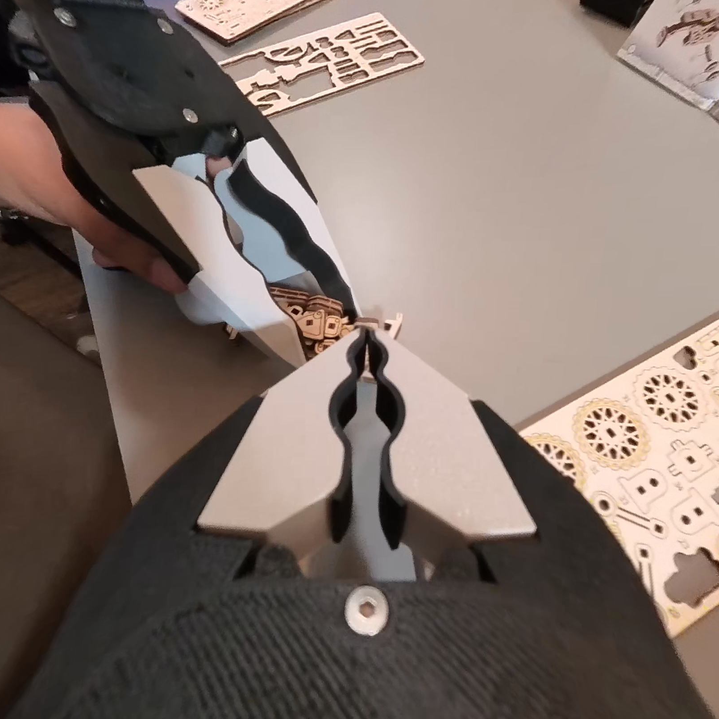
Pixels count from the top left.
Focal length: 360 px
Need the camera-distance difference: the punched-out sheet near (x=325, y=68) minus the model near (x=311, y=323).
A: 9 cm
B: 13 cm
B
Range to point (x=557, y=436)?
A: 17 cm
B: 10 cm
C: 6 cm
A
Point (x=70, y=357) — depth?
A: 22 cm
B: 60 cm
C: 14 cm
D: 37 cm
A
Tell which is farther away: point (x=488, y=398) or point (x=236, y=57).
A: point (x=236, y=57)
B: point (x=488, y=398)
A
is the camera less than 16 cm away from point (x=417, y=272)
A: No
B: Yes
A
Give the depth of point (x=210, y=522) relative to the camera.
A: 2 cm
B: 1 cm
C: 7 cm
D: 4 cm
C
